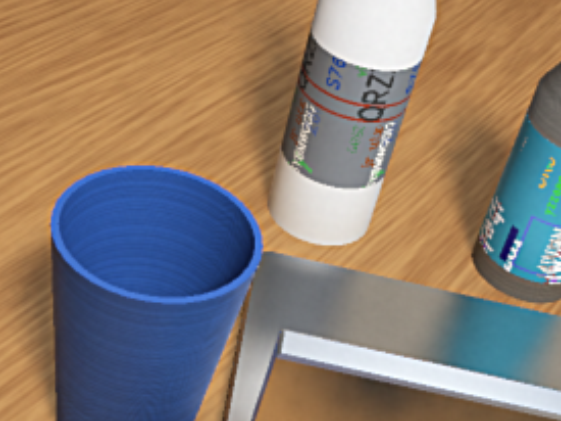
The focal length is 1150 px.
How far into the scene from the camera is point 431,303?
23.48 inches

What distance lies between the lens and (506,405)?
26.5 cm

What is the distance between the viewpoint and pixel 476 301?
0.605m

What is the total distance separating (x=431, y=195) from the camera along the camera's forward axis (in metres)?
0.695

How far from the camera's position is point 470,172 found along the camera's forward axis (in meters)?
0.723

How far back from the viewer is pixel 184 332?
1.383 feet

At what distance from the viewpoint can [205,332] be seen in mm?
428
